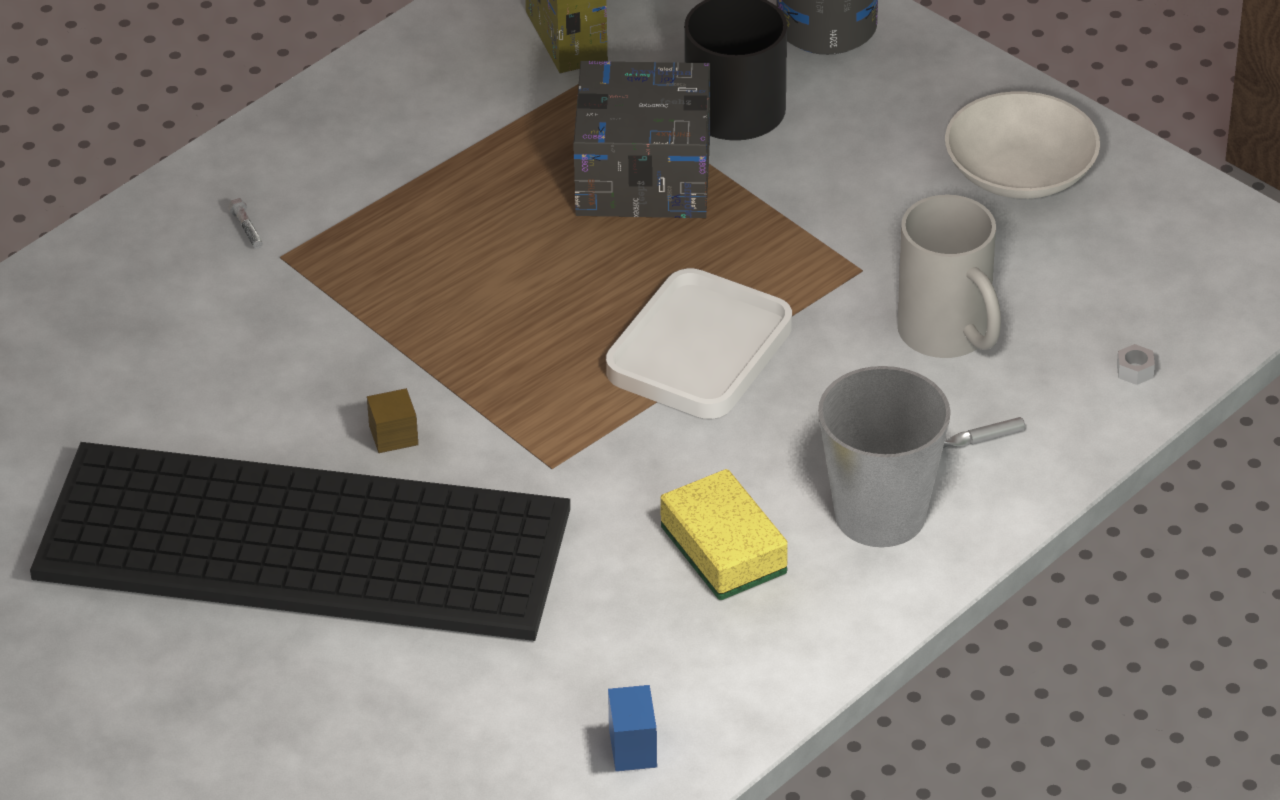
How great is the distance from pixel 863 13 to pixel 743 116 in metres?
0.147

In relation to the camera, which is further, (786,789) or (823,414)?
(786,789)

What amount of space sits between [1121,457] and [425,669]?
0.530 metres

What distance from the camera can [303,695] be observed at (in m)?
2.797

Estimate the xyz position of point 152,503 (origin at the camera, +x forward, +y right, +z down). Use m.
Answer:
(2.908, -0.344, 0.073)

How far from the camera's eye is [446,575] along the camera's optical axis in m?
2.853

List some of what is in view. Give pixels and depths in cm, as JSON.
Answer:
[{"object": "mug", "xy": [740, 64], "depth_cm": 316.2}, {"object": "box", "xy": [642, 139], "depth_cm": 310.0}]

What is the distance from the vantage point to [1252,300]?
120.95 inches

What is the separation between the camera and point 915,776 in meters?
3.759

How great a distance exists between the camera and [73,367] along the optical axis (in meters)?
3.036

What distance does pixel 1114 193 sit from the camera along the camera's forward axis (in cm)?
316.3

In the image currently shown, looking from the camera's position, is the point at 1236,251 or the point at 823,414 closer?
the point at 823,414

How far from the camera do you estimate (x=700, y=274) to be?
10.095 ft

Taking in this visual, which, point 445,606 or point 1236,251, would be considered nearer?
point 445,606

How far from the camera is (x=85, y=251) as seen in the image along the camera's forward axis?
313.0 centimetres

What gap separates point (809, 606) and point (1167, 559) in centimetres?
117.0

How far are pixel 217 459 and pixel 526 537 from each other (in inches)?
9.36

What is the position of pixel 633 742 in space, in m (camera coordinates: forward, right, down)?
(2.725, -0.004, 0.226)
